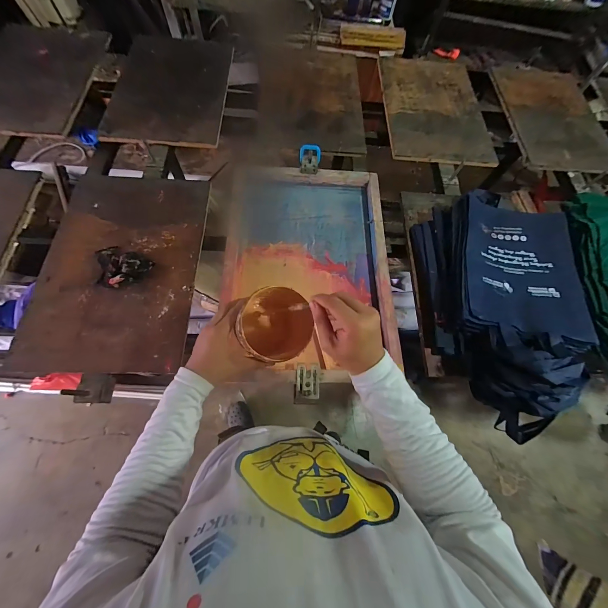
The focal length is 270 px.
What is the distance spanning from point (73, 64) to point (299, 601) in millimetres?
1701

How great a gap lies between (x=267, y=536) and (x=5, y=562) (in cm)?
186.3

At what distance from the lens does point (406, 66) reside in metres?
1.227

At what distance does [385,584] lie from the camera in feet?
0.650

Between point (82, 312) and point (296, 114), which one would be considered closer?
point (82, 312)

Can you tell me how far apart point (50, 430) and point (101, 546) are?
1628 millimetres

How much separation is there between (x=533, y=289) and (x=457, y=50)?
7.672ft

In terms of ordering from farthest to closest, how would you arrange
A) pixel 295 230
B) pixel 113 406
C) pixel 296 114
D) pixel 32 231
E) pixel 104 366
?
pixel 32 231, pixel 113 406, pixel 296 114, pixel 295 230, pixel 104 366

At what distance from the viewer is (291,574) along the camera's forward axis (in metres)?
0.192

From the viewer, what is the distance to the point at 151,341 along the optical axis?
657 mm

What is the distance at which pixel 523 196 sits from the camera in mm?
1711

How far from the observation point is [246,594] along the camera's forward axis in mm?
175

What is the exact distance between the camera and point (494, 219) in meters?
0.789

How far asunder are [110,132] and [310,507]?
125.5cm

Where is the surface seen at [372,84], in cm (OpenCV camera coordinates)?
(46.7, -150.8, 182.1)

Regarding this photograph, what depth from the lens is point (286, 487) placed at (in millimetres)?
313

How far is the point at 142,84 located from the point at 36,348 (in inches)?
41.39

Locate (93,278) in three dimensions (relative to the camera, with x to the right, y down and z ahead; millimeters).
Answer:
(-584, -71, 737)

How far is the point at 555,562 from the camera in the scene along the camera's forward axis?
1.051m

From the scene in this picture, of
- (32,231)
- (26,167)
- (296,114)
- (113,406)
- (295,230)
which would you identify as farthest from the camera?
(26,167)

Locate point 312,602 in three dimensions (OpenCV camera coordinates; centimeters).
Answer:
(0.6, 20.0, 17.8)

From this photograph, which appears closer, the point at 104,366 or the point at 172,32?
the point at 104,366

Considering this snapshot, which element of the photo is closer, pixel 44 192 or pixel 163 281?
pixel 163 281
